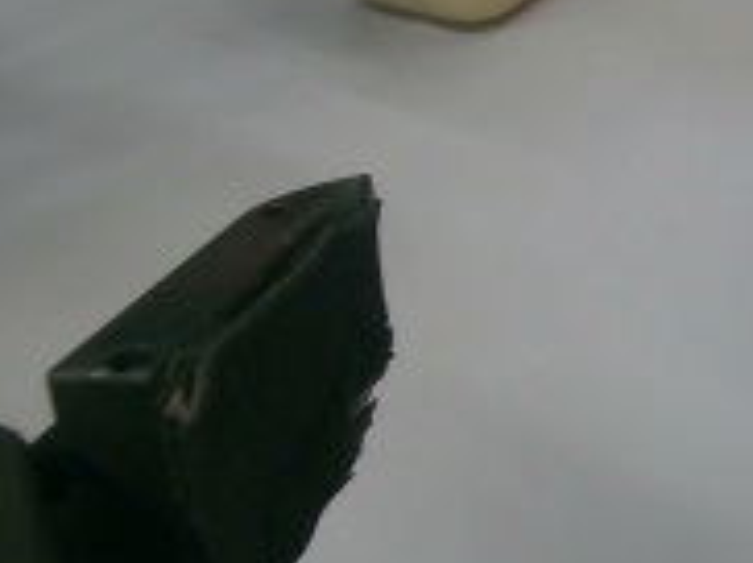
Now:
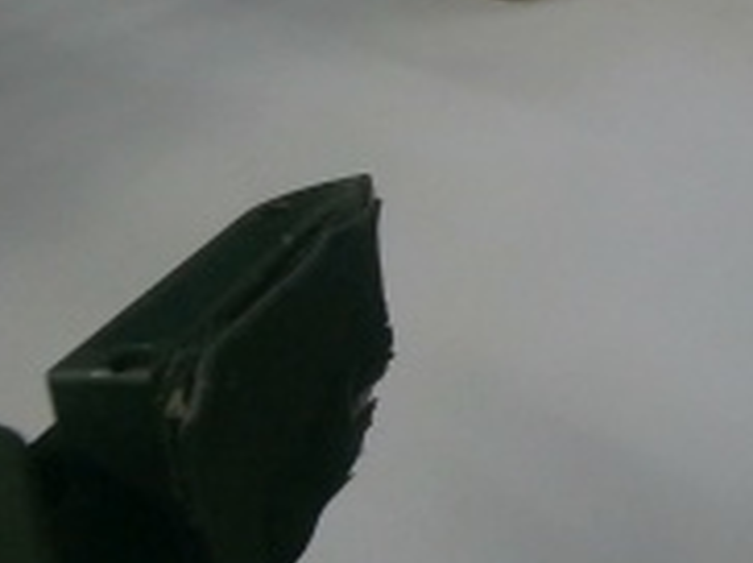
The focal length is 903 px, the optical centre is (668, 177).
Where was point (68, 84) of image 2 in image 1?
[35, 121]
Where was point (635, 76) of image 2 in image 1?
[584, 102]
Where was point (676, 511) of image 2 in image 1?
[617, 508]
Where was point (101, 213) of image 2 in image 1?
[67, 244]
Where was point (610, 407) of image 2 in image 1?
[556, 414]
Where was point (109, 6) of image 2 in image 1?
[75, 44]
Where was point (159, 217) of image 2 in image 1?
[124, 247]
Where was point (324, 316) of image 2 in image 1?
on the gripper
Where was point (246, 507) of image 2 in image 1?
on the gripper
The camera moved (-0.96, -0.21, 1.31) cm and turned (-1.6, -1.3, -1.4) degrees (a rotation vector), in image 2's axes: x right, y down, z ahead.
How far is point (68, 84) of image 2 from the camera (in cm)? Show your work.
Match in image 1: (35, 121)
Lens distortion: too large to triangulate
Estimated depth ≈ 31.6 cm
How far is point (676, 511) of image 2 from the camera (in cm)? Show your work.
Match in image 1: (617, 508)
Lens distortion: small
With the camera's turn undone = (617, 508) rotated by (1.6, 1.3, 1.4) degrees = (630, 478)
Disparity in x = 630 − 676 = -46 px
Pixels from centre = 630 − 668 = -38 px
Depth = (focal length × move right − pixels from centre × move ahead) ÷ disparity = (903 × (-0.96) − (-38) × 1.31) ÷ (-46) = (-866.88 − (-49.78)) ÷ (-46) = -817.1 ÷ (-46) = 17.8 cm
